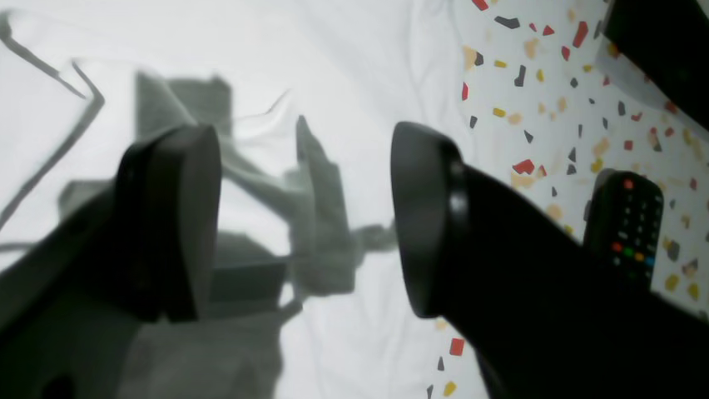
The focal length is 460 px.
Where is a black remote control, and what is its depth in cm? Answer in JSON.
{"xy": [621, 236], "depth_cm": 28.9}
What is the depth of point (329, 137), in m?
0.239
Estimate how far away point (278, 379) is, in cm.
22.1
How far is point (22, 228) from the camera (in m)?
0.186
